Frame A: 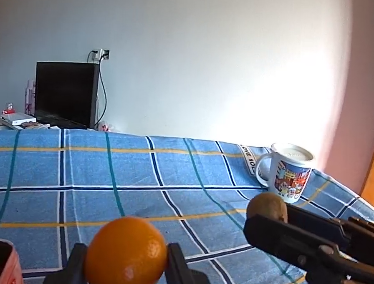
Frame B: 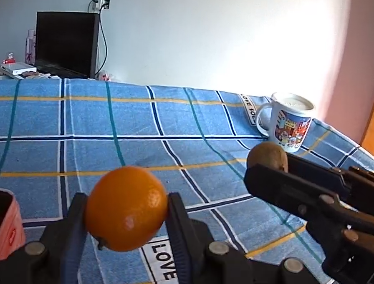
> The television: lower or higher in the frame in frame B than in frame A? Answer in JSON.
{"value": "higher"}
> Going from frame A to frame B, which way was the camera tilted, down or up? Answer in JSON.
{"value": "down"}
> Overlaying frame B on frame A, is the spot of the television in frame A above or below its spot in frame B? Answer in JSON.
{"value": "below"}
